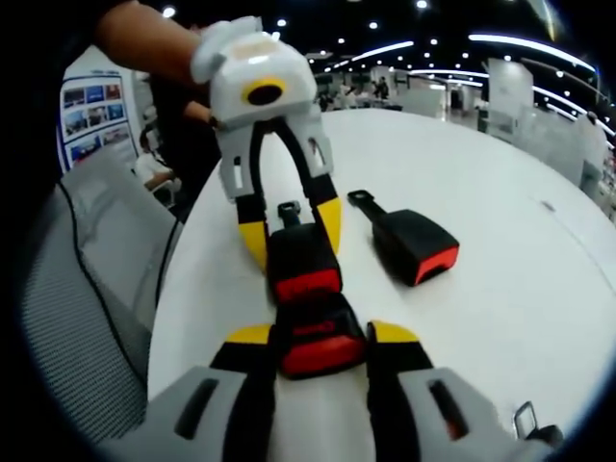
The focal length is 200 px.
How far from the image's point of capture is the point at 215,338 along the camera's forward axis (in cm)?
12.9

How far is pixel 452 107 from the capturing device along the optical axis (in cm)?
361.5

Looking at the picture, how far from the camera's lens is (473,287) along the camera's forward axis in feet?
0.421

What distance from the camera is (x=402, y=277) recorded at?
15.0 cm

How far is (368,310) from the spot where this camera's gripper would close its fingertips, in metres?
0.036

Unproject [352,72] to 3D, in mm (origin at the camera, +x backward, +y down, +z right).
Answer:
(-4406, -4743, 1092)

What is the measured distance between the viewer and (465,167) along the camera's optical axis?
1.043ft

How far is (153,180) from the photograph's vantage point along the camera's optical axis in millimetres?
1168

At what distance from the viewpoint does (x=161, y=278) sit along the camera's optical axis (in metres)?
0.182

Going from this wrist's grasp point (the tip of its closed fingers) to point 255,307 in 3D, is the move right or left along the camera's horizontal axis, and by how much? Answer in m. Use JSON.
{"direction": "left", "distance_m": 0.051}

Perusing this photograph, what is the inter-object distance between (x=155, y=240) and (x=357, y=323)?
0.882ft

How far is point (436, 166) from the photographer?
329 mm

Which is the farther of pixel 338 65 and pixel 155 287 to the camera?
pixel 338 65

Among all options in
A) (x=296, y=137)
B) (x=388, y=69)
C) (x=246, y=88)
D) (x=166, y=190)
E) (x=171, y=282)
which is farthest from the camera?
(x=388, y=69)

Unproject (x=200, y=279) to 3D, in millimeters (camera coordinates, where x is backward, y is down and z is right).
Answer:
(-180, 43, -115)

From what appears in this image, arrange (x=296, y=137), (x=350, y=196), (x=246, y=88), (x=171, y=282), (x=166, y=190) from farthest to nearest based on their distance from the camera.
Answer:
(x=166, y=190)
(x=350, y=196)
(x=171, y=282)
(x=296, y=137)
(x=246, y=88)

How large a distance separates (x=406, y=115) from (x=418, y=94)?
1.911 ft

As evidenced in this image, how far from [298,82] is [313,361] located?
6.31 inches

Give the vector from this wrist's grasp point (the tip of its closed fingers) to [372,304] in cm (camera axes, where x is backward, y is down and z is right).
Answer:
(-1.3, -1.2, 3.8)

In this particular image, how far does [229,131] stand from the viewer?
5.51 inches

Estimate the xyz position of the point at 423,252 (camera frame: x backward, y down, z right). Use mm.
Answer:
(-128, 11, 76)

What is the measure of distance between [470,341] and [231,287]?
198mm

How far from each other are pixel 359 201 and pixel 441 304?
0.153m

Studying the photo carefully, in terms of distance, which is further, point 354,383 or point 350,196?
point 350,196

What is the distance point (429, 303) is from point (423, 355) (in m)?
0.073

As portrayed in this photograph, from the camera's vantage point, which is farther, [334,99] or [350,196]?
[334,99]

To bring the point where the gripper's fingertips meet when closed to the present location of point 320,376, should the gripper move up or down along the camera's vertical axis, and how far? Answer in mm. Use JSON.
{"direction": "down", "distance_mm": 22}
